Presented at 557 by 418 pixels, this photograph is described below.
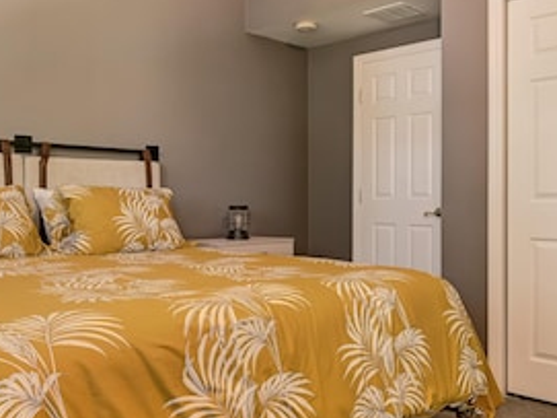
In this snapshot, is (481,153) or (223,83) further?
(223,83)

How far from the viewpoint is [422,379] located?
210 cm

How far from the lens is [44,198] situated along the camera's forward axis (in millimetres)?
3106

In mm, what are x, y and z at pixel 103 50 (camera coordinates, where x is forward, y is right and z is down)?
(3693, -1075, -969)

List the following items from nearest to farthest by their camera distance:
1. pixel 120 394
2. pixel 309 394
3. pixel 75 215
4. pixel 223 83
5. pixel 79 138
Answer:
1. pixel 120 394
2. pixel 309 394
3. pixel 75 215
4. pixel 79 138
5. pixel 223 83

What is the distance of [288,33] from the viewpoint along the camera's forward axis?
4460mm

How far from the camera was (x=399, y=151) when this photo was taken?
14.0ft

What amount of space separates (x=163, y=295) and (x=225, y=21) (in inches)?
120

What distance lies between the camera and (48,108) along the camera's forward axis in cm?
345

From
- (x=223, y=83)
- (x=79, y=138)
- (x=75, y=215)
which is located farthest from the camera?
(x=223, y=83)

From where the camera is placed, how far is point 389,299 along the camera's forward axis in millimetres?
2041

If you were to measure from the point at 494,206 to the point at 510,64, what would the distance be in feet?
2.34

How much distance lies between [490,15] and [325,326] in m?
2.13

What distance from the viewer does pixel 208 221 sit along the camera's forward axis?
14.0 ft

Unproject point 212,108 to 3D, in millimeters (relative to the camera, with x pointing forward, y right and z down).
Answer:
(4239, -465, -699)

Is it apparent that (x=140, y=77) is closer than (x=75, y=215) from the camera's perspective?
No

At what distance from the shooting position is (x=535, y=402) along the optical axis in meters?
3.14

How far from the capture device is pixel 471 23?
3.27 metres

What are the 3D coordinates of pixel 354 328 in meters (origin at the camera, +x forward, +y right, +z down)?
(1.88, 0.22, 0.35)

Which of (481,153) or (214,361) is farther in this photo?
(481,153)

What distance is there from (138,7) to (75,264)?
81.5 inches

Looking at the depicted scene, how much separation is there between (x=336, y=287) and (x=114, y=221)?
149 cm

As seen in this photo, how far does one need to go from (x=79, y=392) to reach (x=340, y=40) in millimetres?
3905
